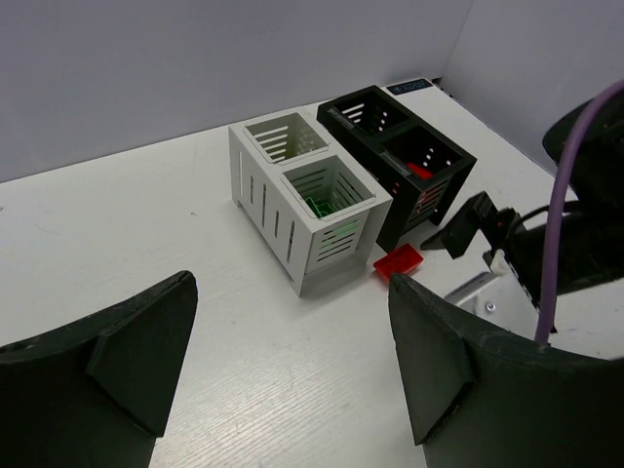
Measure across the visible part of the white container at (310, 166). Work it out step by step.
Real size ~ 15.2 cm
Edge pixels: (255, 223), (352, 157)
Size in pixels = sqrt((352 - 255)**2 + (223 - 157)**2) = 117 px
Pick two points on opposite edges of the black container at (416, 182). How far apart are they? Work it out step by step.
Real size ~ 22.2 cm
Edge pixels: (371, 87), (437, 224)
Size in pixels = sqrt((437 - 371)**2 + (224 - 87)**2) = 152 px
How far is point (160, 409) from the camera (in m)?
0.113
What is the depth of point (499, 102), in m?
0.775
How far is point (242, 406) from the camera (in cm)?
39.5
